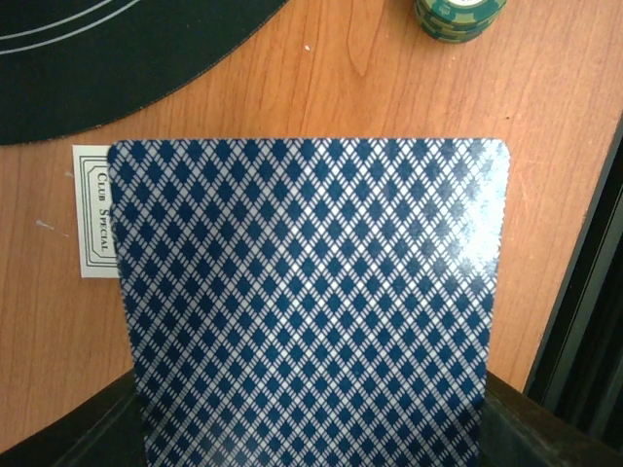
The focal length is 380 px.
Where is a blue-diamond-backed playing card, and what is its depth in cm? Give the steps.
Location: (308, 279)
Edges: (125, 303), (493, 303)
Span in the image = 493 - 125 = 368 px
Real span ~ 6.3 cm
Distance from the camera = focal length * real span / span in the image = 380 * 6.3 / 368 = 6.5 cm
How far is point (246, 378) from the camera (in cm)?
6.8
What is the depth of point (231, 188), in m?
0.061
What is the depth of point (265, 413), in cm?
6.5
